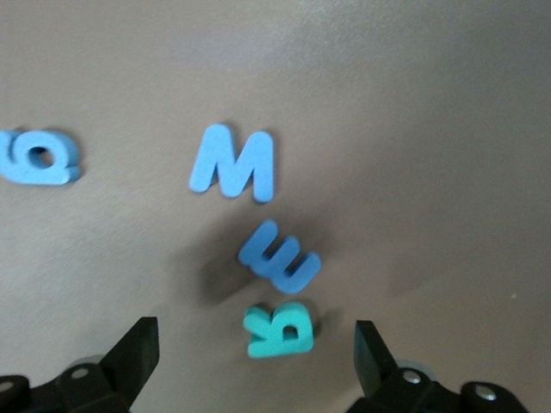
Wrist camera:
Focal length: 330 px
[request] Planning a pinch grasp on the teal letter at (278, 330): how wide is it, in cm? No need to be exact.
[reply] 3 cm.
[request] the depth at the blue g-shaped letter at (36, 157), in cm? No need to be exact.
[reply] 15 cm.
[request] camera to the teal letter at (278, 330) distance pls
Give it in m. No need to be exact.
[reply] 0.17 m.
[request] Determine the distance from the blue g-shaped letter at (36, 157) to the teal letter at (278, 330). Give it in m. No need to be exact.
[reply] 0.14 m.
